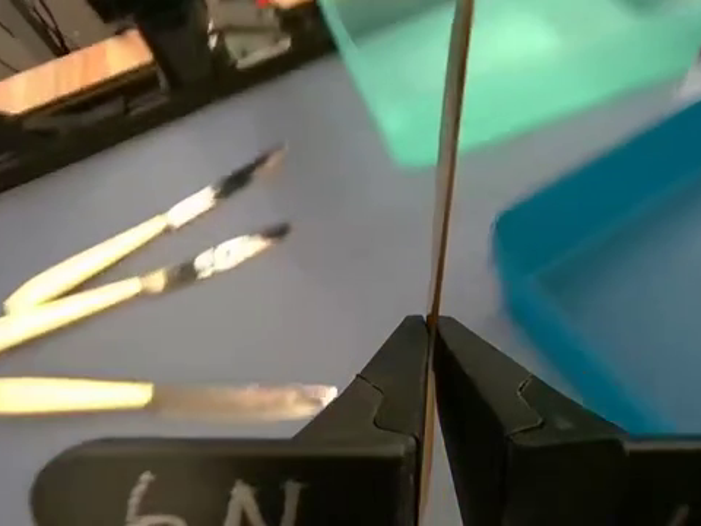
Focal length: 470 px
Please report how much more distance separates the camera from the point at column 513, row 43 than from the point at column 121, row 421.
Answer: Approx. 0.106 metres.
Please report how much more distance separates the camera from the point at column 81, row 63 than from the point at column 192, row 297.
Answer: Approx. 0.169 metres.
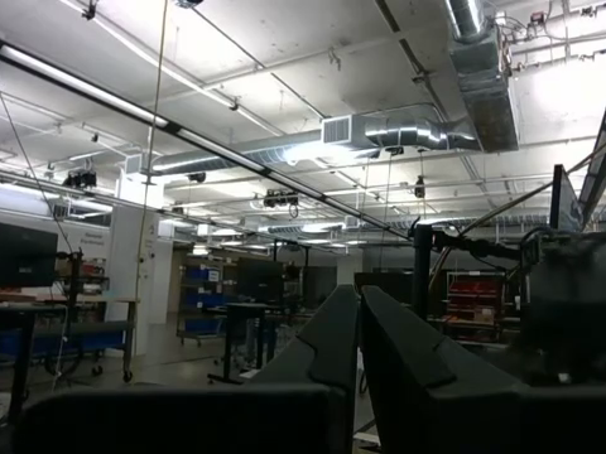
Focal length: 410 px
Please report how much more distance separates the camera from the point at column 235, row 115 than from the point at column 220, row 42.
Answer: Approx. 1.046 metres.
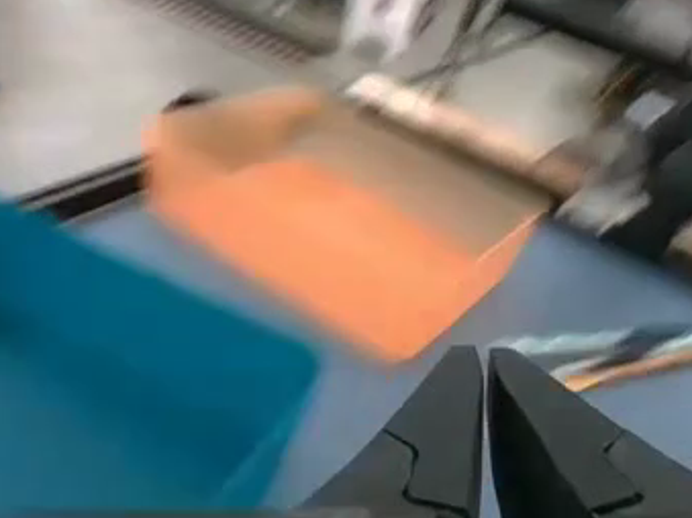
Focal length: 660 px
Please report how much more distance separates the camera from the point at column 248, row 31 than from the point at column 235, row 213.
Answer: Approx. 3.307 metres.
